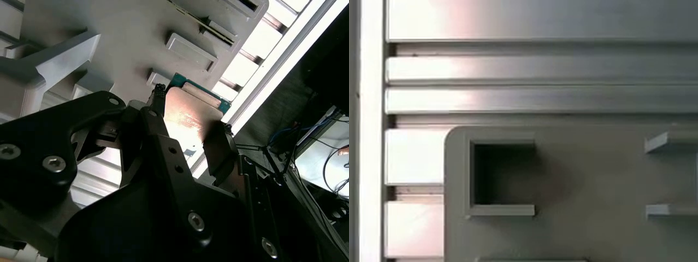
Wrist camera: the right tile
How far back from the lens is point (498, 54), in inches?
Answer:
11.5 in
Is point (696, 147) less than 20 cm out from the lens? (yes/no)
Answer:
no
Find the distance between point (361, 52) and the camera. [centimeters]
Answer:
29.1 cm
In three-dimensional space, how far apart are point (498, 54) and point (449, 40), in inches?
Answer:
1.1 in
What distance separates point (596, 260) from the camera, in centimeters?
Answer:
26.9 cm
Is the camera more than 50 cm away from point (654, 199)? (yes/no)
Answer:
no
